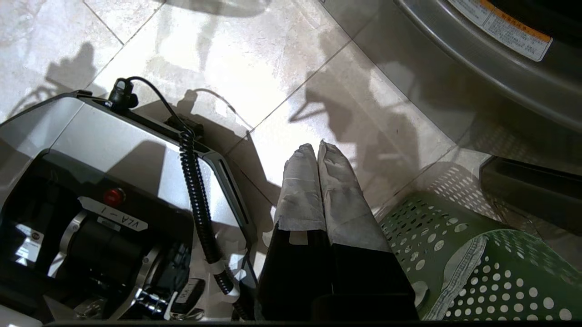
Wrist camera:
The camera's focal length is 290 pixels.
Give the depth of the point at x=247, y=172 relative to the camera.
Estimated at 26.6 in.
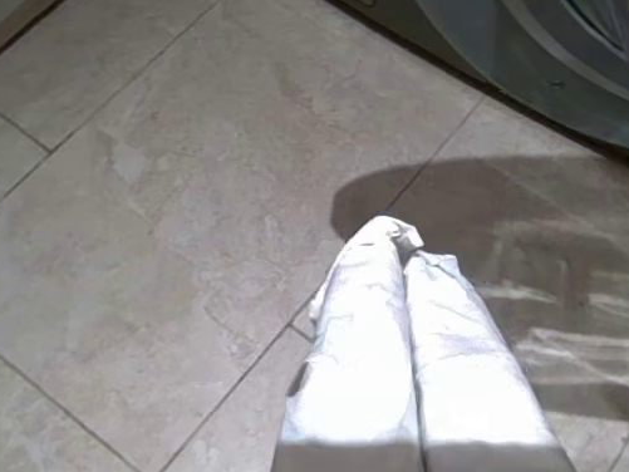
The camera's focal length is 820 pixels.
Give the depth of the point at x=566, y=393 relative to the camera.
Estimated at 30.5 in.
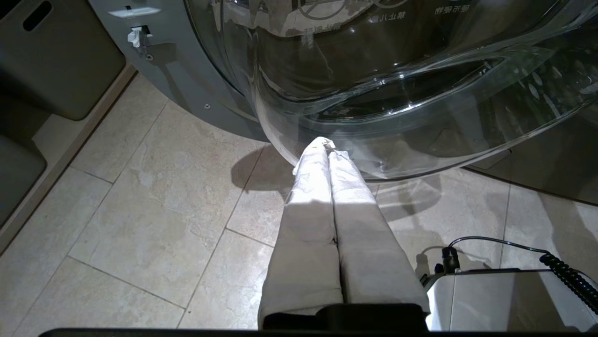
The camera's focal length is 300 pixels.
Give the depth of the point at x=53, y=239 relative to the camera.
Estimated at 29.5 in.
